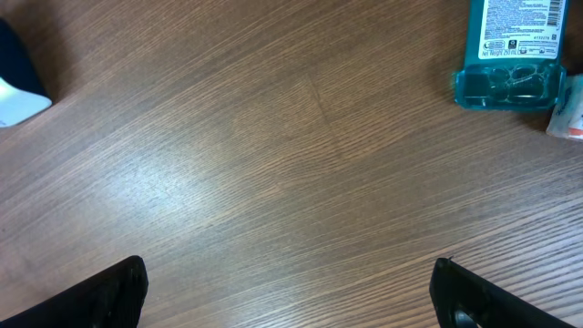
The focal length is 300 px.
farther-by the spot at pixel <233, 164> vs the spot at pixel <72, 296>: 0.26 m
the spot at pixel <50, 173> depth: 0.37 m
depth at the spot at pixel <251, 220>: 0.33 m
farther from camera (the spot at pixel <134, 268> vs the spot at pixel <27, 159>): the spot at pixel <27, 159>
